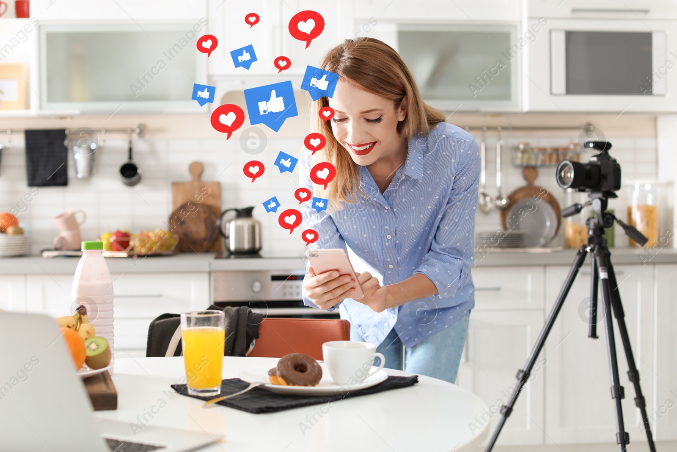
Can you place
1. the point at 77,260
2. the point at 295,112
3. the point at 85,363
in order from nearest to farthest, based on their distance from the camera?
the point at 85,363
the point at 77,260
the point at 295,112

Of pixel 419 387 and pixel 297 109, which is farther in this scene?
pixel 297 109

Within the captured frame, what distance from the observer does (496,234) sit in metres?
2.79

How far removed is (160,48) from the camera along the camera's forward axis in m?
2.72

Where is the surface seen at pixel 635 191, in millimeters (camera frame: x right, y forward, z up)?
(1489, 3041, 174)

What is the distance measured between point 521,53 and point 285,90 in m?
1.09

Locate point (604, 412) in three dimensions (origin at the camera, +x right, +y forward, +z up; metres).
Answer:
(1.12, 2.55, -0.78)

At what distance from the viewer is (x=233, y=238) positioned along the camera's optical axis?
2666 mm

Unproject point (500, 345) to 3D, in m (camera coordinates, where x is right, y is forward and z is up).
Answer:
(0.67, 2.51, -0.49)

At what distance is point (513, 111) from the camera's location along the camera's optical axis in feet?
9.09

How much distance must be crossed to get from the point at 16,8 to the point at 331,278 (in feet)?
8.47

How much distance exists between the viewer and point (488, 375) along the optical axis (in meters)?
2.51

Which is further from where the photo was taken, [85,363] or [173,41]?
[173,41]

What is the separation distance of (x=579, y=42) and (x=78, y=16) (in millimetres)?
2235

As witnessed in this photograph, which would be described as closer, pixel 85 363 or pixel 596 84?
pixel 85 363

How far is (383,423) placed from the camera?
771 millimetres

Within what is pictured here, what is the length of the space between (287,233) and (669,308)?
5.71 feet

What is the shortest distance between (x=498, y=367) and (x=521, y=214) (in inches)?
34.8

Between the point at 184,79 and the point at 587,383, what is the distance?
7.15 feet

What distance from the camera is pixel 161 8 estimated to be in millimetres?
2682

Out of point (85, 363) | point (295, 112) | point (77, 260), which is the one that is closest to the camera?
point (85, 363)

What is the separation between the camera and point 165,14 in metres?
2.68

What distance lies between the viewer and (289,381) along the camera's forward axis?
89cm
